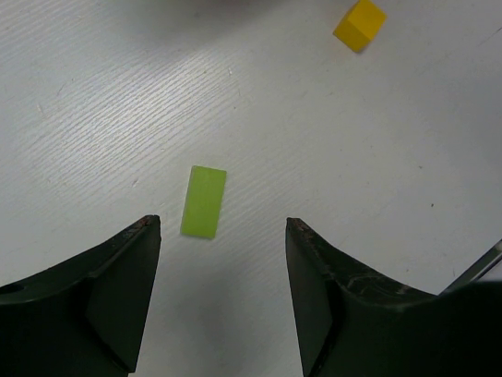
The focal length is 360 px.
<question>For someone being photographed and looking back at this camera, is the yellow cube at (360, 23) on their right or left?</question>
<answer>Left</answer>
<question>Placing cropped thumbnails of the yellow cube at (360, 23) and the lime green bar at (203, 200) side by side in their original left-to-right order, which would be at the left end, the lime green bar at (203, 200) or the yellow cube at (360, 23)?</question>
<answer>The lime green bar</answer>
